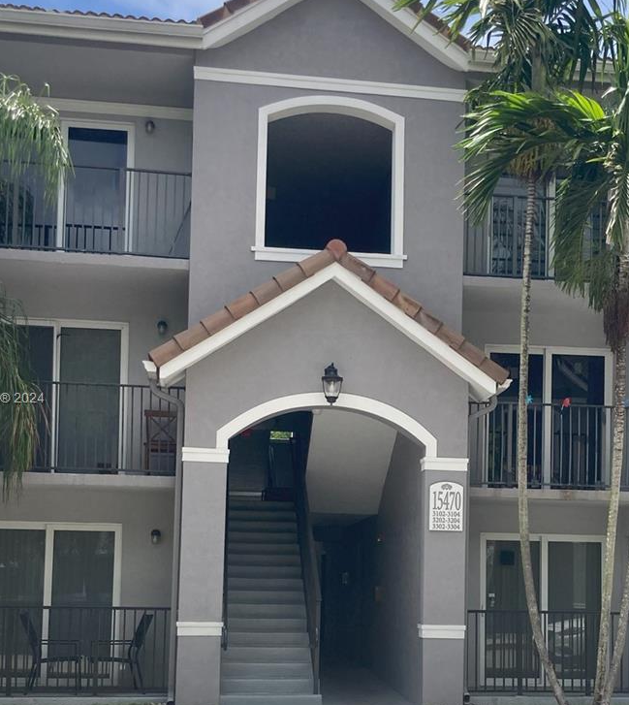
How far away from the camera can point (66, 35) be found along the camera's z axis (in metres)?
15.6

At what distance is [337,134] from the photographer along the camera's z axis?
17.6m

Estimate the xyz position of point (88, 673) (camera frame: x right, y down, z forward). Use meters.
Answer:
(-2.96, 4.21, 16.04)

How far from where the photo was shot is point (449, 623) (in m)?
14.4

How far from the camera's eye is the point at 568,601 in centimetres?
1729

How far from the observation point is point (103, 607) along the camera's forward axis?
15.2 m

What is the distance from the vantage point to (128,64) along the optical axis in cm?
1626

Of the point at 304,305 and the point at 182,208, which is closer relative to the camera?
the point at 304,305

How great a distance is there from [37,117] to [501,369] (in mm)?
6001

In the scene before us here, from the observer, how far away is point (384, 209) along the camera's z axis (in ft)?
64.4

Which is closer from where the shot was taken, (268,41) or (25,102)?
(25,102)

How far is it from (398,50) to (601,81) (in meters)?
2.70

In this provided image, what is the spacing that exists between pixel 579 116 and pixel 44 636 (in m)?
9.60

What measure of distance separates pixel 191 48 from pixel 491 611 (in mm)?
8034

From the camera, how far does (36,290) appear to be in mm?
16908

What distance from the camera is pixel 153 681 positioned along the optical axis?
1619 centimetres

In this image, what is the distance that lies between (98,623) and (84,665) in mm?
587

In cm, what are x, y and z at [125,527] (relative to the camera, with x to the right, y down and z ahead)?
(-260, 240, 1689)

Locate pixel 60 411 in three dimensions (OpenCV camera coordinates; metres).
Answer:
(-3.42, 0.80, 16.67)

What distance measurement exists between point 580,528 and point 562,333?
286cm
